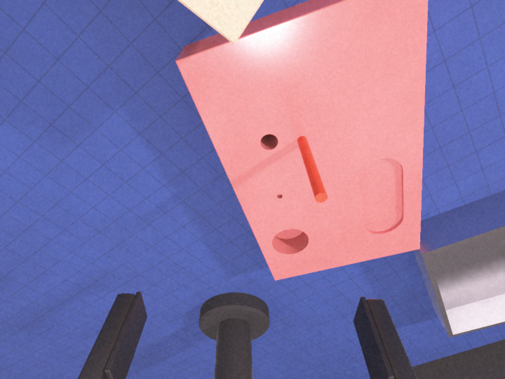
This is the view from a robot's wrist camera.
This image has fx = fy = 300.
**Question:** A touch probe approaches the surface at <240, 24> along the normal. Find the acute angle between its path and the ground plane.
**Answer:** 89 degrees.

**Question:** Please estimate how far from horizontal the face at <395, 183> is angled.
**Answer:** 0 degrees.

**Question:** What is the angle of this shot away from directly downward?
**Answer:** 38 degrees.

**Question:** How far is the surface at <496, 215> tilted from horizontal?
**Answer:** 90 degrees.

